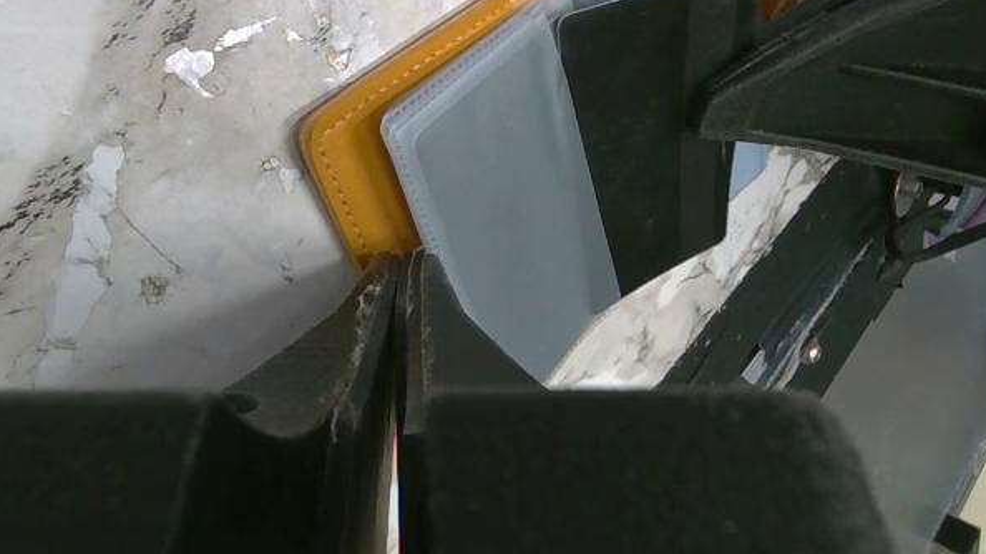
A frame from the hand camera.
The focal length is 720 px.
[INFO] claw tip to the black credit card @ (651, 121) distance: 7.8 cm
